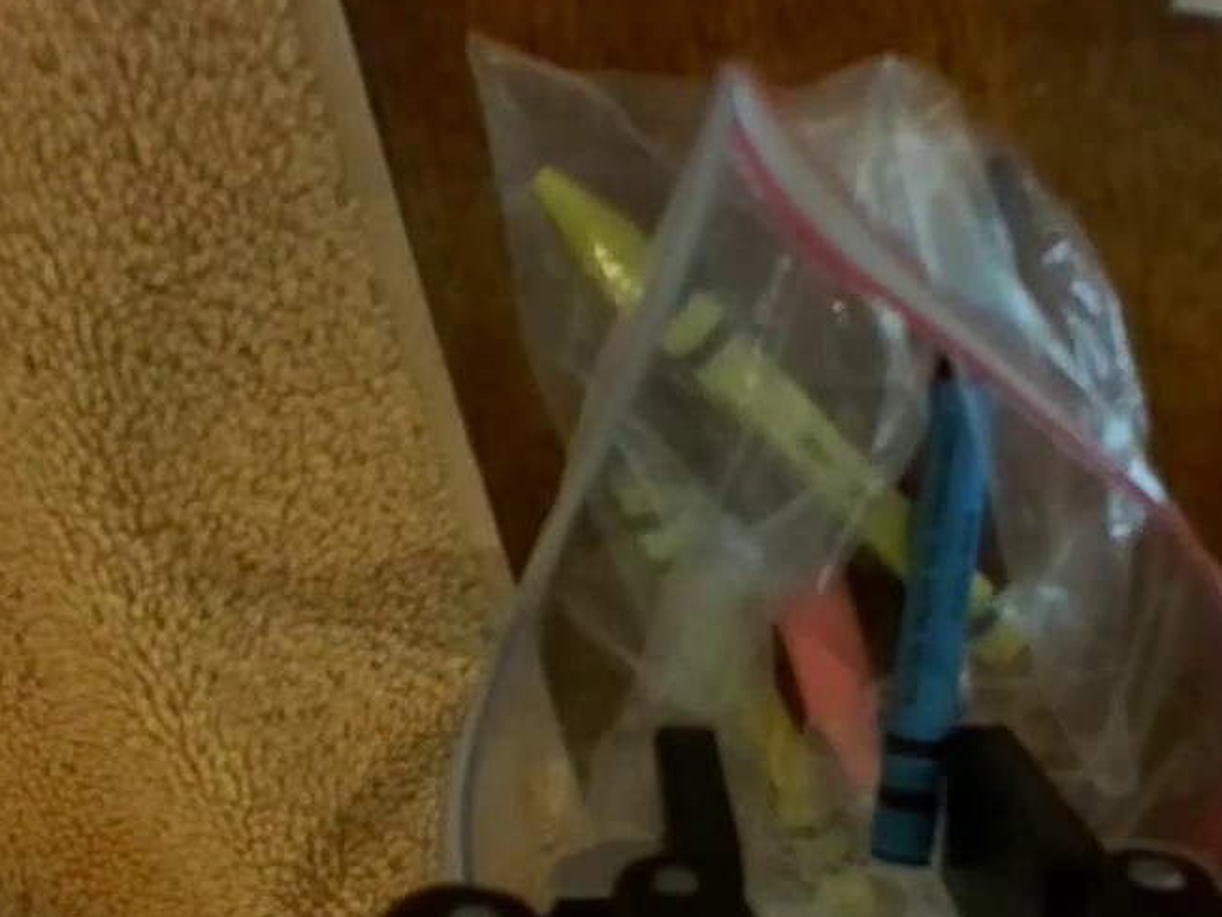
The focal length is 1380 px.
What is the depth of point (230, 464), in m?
0.177
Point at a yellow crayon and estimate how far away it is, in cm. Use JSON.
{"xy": [740, 377], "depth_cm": 17.0}
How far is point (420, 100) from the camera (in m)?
0.166
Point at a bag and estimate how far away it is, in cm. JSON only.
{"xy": [865, 264], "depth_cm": 16.1}
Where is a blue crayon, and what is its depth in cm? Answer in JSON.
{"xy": [949, 509], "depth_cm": 16.9}
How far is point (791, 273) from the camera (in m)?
0.165
